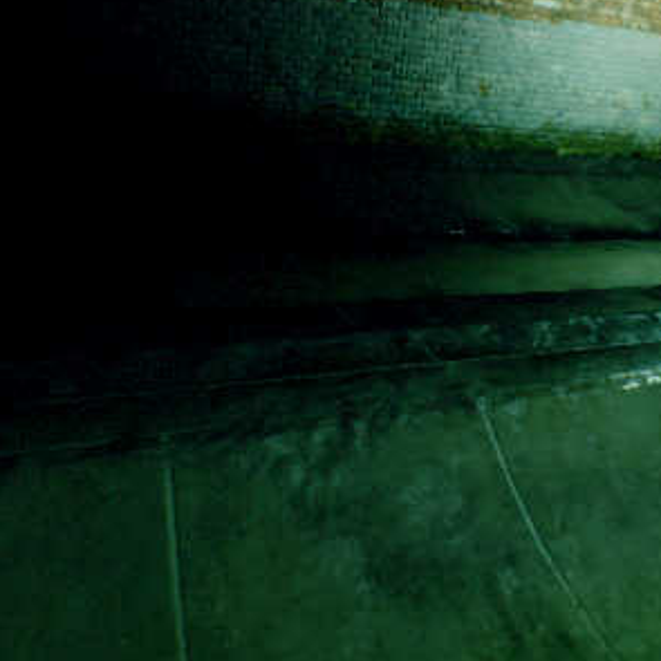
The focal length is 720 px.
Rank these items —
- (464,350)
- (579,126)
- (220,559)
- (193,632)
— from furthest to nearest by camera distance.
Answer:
(579,126) > (464,350) > (220,559) > (193,632)

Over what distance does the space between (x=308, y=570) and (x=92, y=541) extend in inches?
26.4

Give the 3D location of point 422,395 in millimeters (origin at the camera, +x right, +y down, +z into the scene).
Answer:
(416, 264, 3158)

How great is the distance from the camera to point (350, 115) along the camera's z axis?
768cm

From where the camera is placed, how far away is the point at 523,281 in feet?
20.0

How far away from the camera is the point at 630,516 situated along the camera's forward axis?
2.88m

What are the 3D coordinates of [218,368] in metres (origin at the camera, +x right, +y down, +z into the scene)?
(-0.45, 0.14, 3.30)

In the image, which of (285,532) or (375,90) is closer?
(285,532)

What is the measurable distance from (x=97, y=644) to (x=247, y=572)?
1.45ft

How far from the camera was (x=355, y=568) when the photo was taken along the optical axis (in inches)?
102

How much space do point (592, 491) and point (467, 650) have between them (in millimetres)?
907

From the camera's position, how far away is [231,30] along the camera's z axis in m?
7.00

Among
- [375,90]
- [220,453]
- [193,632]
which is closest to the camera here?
[193,632]

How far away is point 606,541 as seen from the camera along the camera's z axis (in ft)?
9.10

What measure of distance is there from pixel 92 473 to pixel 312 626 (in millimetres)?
874

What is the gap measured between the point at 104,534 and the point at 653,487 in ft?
6.90

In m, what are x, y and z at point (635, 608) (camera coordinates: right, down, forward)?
(1.08, 0.96, 2.53)

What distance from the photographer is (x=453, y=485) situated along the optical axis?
2858 millimetres

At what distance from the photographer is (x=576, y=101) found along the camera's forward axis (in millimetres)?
8374

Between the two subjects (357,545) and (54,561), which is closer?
(54,561)

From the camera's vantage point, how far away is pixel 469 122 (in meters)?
8.09

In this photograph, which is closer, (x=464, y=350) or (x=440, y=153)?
(x=464, y=350)

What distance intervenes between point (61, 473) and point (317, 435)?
847mm
